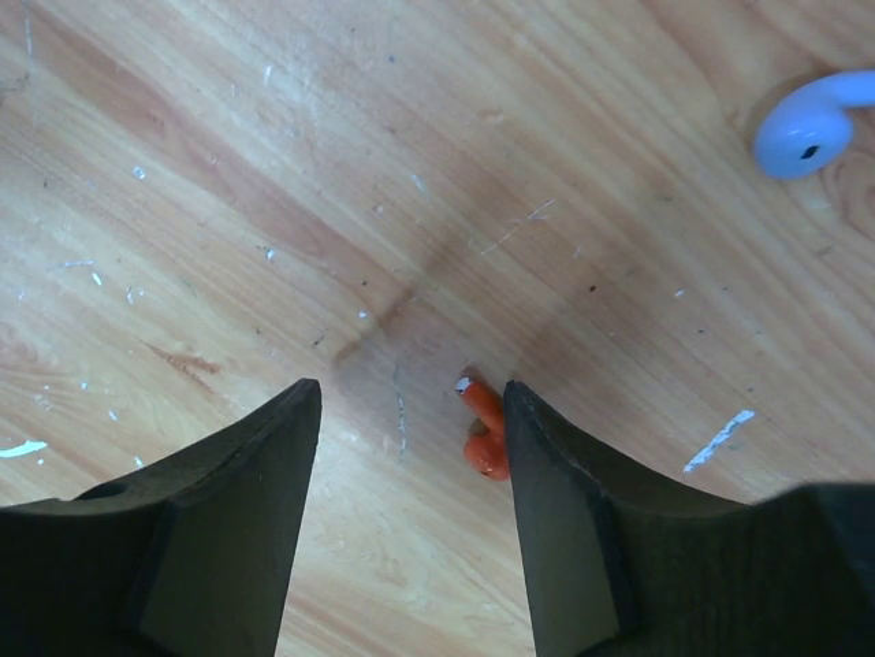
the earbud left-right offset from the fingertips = right: 8 centimetres
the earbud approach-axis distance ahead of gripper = 1 centimetre
